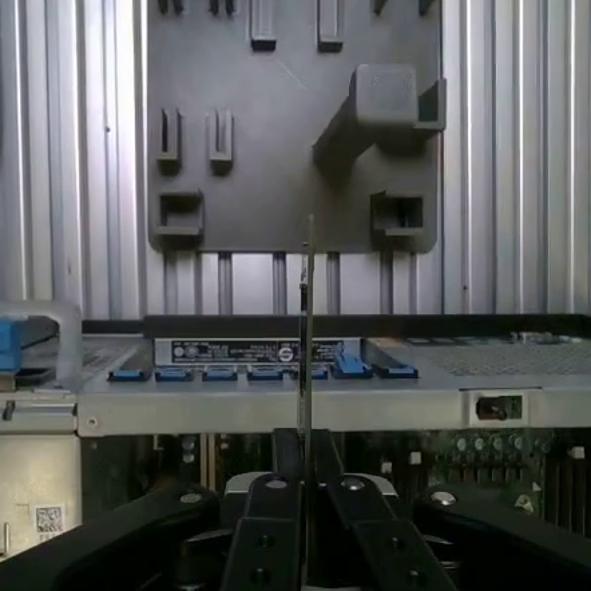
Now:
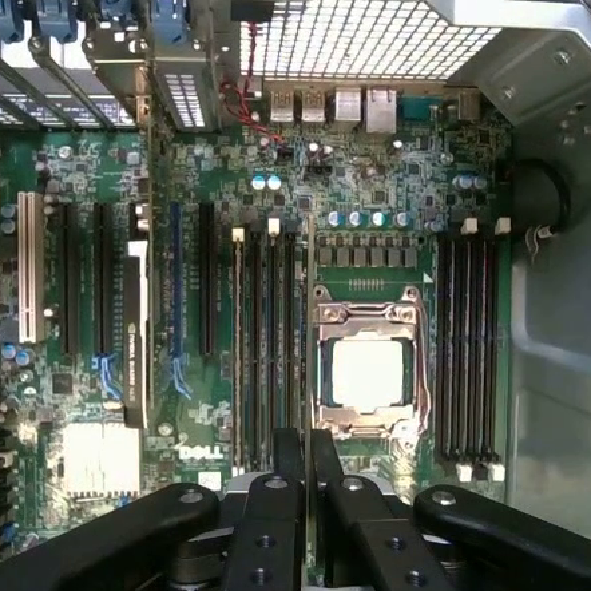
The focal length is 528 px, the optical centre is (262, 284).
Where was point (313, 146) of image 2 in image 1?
hidden
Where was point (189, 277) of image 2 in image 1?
hidden
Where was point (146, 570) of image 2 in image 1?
on the gripper
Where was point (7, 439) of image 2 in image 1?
out of view
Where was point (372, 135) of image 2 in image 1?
hidden
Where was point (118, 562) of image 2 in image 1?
on the gripper
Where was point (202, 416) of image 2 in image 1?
out of view
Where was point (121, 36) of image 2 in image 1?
hidden
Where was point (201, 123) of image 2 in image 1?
hidden
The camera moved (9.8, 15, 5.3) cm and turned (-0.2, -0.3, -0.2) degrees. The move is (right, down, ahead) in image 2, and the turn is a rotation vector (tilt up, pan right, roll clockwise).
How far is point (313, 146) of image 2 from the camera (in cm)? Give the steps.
Match in image 1: hidden, so can't triangulate
Depth by eye: about 30.4 cm
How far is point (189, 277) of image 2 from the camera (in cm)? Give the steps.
Match in image 1: hidden, so can't triangulate
Depth by eye: about 31.5 cm
